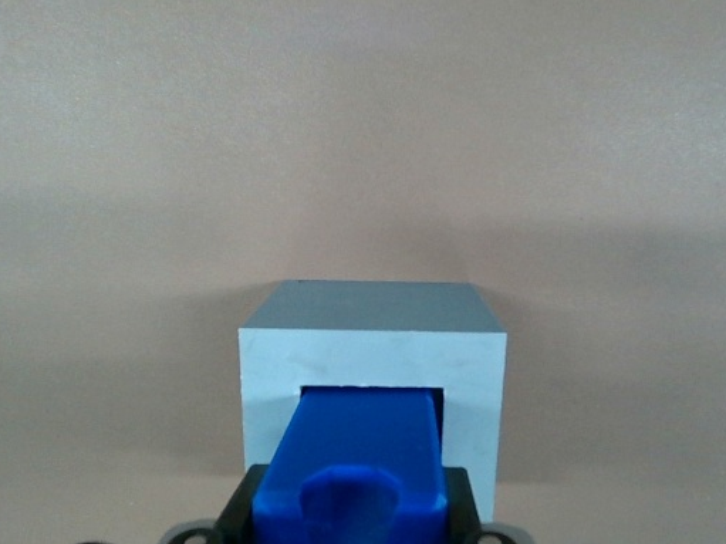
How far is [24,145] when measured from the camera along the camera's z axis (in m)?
0.25

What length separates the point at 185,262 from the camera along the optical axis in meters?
0.26

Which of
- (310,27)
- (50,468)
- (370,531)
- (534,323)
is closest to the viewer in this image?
(370,531)

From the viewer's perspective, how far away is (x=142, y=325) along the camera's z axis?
0.877ft

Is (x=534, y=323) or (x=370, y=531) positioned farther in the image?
(x=534, y=323)

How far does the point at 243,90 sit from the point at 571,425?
0.23 m

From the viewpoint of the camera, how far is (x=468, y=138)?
245 mm

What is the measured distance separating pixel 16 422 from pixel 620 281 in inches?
12.02

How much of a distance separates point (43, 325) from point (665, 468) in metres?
0.32

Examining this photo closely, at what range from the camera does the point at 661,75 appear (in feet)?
0.78

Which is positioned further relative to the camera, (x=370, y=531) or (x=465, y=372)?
(x=465, y=372)

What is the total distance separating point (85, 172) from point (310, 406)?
0.522 ft

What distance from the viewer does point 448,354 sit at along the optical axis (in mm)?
182

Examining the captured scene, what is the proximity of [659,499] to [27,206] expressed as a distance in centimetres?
34.6

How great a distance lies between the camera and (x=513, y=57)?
9.38 inches

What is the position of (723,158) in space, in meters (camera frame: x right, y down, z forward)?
(0.166, -0.053, 0.242)

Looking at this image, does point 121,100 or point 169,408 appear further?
point 169,408

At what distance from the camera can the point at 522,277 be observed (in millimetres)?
256

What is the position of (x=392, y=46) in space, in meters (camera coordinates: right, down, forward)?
(0.013, -0.097, 0.239)

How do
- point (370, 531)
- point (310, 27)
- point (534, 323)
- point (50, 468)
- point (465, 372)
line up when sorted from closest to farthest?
point (370, 531)
point (465, 372)
point (310, 27)
point (534, 323)
point (50, 468)

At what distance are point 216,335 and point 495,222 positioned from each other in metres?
0.14

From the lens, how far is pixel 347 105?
0.803ft

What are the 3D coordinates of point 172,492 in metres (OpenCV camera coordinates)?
(-0.098, 0.114, 0.284)
